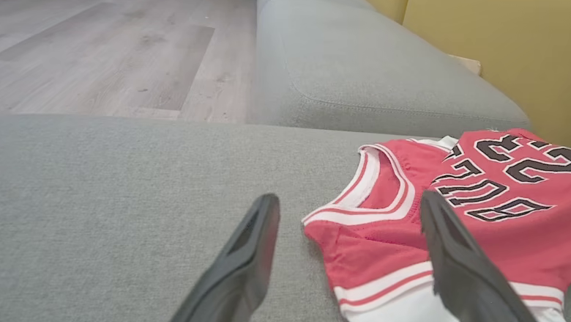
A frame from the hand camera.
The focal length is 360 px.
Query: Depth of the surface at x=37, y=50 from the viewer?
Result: approximately 161.3 centimeters
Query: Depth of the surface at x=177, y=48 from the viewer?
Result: approximately 188.9 centimeters
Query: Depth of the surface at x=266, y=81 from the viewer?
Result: approximately 89.7 centimeters
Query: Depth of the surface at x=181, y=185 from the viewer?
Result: approximately 30.8 centimeters
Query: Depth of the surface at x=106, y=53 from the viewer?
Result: approximately 168.6 centimeters
